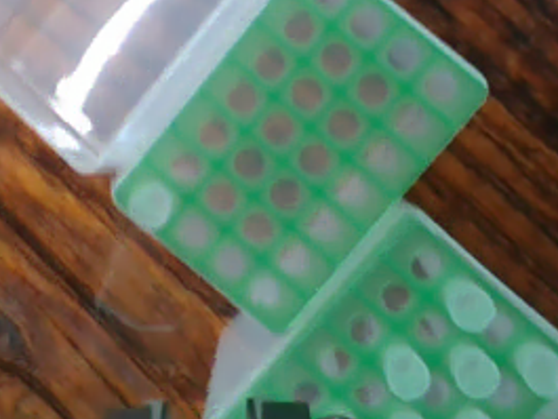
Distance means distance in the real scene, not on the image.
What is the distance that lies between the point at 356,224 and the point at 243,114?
0.06 metres

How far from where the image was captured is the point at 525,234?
495mm

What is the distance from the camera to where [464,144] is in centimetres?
48.9

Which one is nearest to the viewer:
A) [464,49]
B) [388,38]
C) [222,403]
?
[388,38]

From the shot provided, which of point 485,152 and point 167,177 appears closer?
point 167,177

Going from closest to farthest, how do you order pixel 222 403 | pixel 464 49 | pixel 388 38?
1. pixel 388 38
2. pixel 222 403
3. pixel 464 49

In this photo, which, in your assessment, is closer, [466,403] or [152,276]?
[466,403]

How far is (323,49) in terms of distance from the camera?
349mm

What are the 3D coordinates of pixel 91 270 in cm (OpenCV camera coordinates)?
(-9.8, 3.2, 49.7)

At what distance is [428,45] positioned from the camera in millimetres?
348

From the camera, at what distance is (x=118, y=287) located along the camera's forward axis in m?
0.50

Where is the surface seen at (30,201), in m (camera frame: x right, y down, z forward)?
(-0.130, -0.004, 0.491)

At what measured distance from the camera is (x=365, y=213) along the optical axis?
35.7cm

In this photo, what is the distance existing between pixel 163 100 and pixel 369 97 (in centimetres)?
8.0

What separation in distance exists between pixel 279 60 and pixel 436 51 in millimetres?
58

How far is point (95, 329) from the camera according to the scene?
501 mm

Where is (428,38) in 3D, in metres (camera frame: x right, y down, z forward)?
(0.054, -0.062, 0.346)

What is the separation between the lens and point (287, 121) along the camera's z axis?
0.35 meters

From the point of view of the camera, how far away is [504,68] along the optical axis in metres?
0.48

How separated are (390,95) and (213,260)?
0.09 m

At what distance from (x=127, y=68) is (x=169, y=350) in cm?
15.6

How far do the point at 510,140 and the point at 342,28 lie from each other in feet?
0.56

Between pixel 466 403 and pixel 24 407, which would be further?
pixel 24 407
